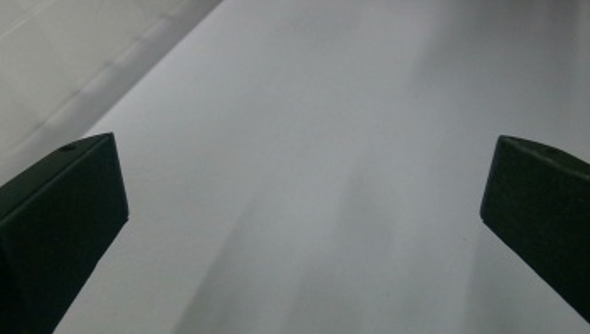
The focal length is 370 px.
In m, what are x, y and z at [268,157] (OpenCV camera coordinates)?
(-0.012, -0.004, 0.164)

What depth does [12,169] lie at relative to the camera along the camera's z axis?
0.16 m

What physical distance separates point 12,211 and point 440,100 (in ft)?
0.59

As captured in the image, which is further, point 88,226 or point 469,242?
point 469,242

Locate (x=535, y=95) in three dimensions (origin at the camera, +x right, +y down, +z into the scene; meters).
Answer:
(0.121, -0.036, 0.189)

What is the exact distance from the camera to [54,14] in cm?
14.7

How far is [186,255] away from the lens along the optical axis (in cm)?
13.8

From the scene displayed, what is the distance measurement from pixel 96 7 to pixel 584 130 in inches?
9.35

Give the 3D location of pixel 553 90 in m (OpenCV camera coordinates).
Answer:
(0.132, -0.039, 0.191)

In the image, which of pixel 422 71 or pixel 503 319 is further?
pixel 422 71

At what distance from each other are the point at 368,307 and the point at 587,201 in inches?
3.13

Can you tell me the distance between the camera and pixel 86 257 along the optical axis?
0.07 meters

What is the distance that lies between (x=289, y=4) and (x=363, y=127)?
10.8 centimetres

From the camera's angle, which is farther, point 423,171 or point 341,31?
point 341,31

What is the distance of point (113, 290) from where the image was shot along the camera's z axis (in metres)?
0.13

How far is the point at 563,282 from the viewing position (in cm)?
7.4

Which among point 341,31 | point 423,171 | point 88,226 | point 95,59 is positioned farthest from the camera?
point 341,31

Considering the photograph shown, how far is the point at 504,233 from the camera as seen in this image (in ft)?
0.28

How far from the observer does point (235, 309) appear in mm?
127

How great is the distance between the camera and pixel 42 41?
0.15m

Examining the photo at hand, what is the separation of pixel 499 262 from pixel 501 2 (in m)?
0.18

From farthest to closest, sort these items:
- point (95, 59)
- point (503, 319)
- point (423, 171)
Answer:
point (95, 59), point (423, 171), point (503, 319)

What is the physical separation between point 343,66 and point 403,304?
12.4cm
